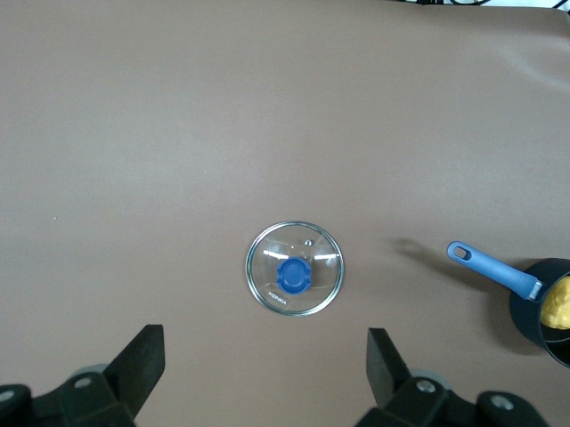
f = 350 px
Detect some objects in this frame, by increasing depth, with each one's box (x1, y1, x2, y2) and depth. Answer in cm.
- blue handled saucepan: [447, 242, 570, 367]; 52.5 cm
- glass lid: [246, 222, 344, 316]; 56.4 cm

